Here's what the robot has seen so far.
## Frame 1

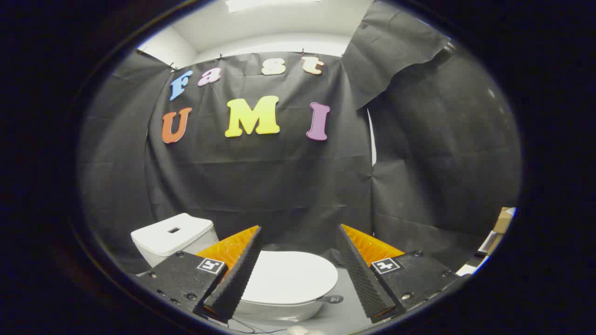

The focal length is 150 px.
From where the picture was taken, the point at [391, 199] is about 31.4 in away.
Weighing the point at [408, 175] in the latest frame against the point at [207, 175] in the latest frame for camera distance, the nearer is the point at [408, 175] in the latest frame.
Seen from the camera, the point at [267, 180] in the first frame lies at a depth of 40.2 in.
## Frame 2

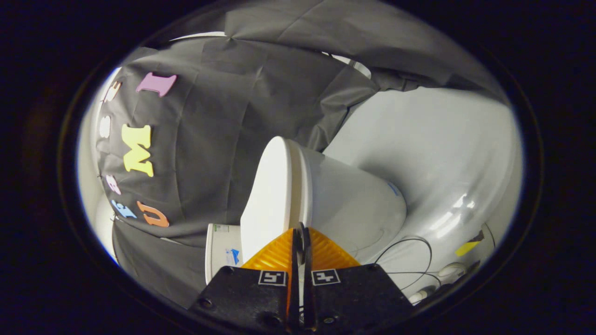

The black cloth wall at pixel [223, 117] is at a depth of 29.0 in.
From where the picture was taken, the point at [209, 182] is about 35.2 in away.
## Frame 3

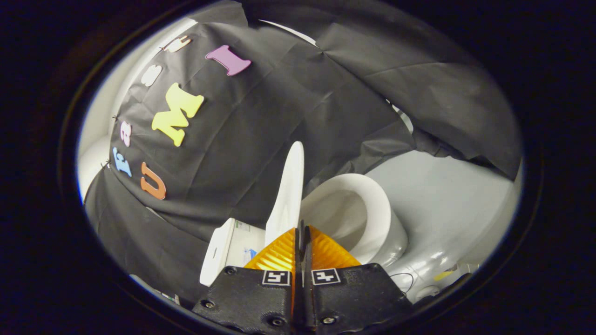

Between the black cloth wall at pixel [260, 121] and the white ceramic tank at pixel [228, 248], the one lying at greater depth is the black cloth wall.
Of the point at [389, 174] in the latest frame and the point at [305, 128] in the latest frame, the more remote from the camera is the point at [305, 128] in the latest frame.
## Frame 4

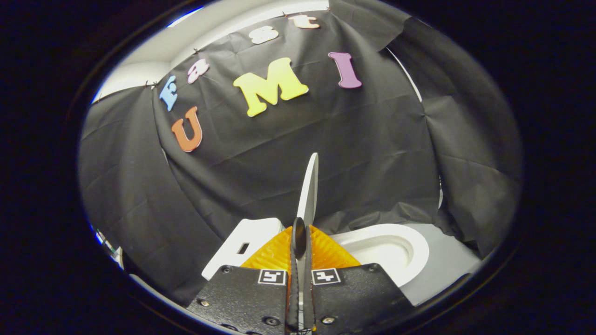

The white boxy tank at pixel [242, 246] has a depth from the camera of 15.8 in.
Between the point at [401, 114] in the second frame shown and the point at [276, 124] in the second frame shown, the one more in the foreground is the point at [401, 114] in the second frame shown.
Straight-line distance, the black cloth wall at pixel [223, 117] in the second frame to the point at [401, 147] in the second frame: 35.4 in.
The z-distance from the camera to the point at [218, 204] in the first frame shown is 39.0 in.
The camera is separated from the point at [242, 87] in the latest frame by 29.4 in.
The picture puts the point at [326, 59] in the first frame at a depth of 39.4 in.
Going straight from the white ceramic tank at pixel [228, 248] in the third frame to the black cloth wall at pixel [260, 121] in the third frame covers 30.5 in.
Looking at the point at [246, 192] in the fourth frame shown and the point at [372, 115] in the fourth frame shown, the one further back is the point at [246, 192] in the fourth frame shown.
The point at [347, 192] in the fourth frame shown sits 40.6 in from the camera.
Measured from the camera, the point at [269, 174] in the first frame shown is 40.1 in away.
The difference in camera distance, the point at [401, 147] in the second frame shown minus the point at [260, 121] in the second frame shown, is -16.3 in.
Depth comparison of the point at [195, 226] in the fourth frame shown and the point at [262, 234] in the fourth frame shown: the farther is the point at [195, 226] in the fourth frame shown.
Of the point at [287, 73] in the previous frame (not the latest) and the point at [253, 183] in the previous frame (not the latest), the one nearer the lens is the point at [287, 73] in the previous frame (not the latest).
